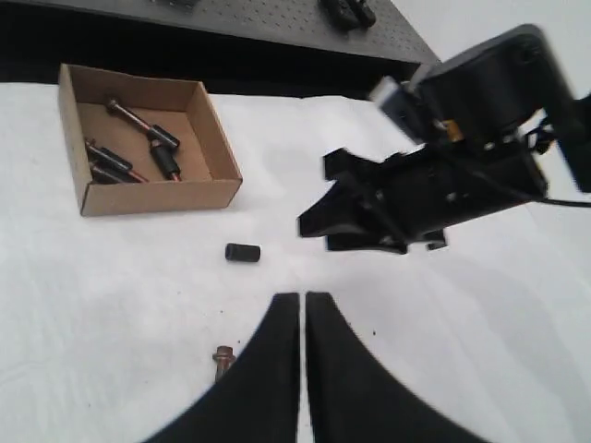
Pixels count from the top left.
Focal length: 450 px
Please determine how far apart pixel x=362, y=96 and pixel x=169, y=396 are.
[a] 22.0 centimetres [b] 31.3 centimetres [c] 63.5 centimetres [d] 44.6 centimetres
c
Does pixel x=327, y=101 lie farther from the camera than pixel x=404, y=121?
[a] No [b] Yes
b
Depth of pixel x=562, y=86 from the viewer?
[a] 36.1 centimetres [b] 24.7 centimetres
b
farther from camera: pixel x=362, y=96 than pixel x=442, y=323?
[a] No [b] Yes
b
